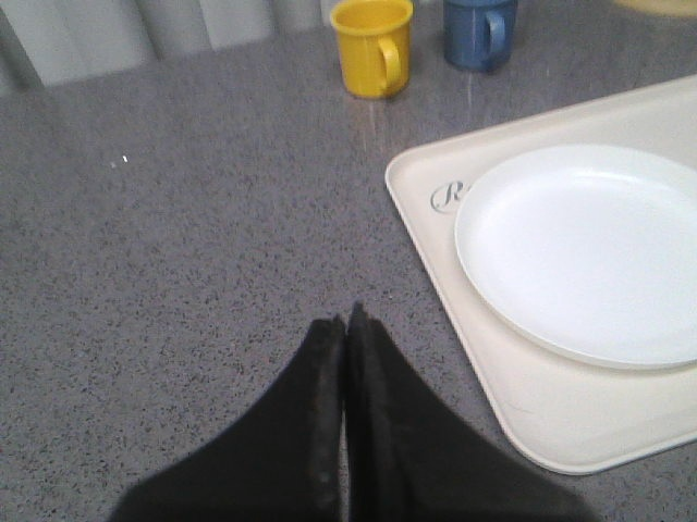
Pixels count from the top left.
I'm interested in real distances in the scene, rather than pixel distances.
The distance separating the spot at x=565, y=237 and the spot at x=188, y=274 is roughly 26.7 cm.
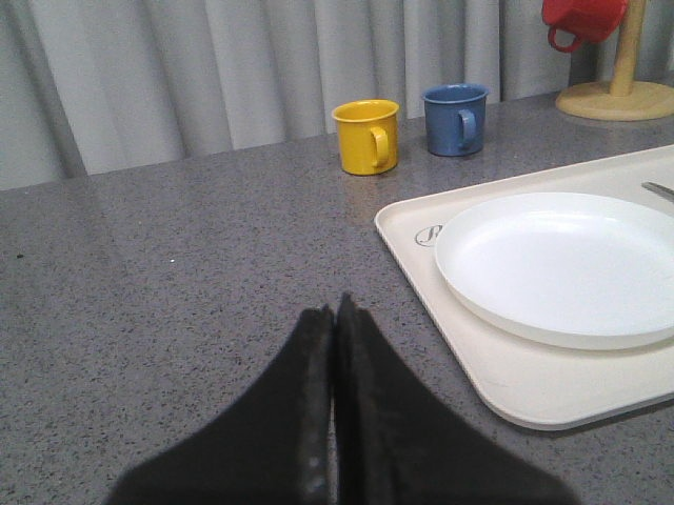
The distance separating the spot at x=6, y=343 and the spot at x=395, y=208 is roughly 33.9 cm.
